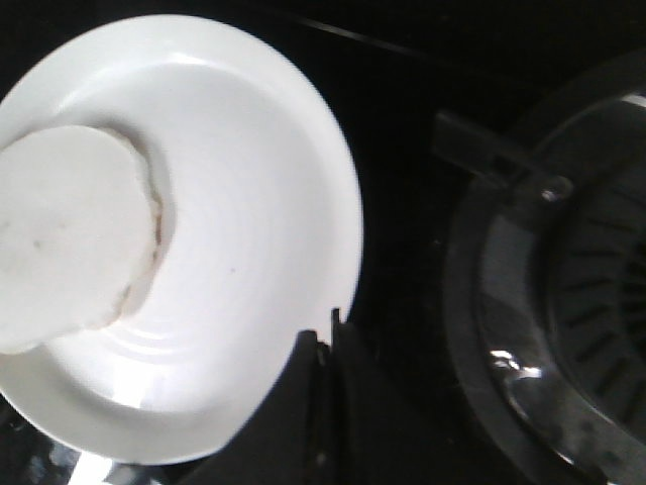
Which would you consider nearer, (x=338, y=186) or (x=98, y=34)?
(x=338, y=186)

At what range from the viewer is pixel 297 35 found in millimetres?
220

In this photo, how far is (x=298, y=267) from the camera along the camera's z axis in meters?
0.21

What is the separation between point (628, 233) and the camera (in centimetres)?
16.1

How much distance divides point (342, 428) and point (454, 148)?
10.0cm

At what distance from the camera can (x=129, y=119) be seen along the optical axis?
227 mm

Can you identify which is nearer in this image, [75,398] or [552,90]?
[552,90]

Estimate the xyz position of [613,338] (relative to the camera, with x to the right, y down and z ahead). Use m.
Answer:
(0.094, 0.035, 0.162)

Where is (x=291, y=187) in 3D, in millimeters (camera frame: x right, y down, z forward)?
(-12, -19, 212)

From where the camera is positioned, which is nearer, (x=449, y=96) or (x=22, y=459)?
(x=449, y=96)

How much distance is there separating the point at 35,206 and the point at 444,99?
0.18 metres

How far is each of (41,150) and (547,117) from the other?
21.0 cm

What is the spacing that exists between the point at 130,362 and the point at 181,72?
132mm

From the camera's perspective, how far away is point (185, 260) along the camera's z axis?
22.1 cm

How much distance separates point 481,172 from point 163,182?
13.6 centimetres

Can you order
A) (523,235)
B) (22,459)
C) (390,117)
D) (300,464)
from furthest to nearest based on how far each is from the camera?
(22,459), (390,117), (523,235), (300,464)

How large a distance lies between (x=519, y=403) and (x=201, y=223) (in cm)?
14.8

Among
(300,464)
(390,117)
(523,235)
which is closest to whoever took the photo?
(300,464)

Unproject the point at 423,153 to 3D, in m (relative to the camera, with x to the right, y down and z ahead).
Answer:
(0.043, -0.032, 0.205)

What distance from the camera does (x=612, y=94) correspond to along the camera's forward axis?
0.587ft

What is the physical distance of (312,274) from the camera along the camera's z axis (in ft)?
0.67

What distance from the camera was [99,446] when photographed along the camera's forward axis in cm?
20.7

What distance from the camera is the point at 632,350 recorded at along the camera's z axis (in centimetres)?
16.1
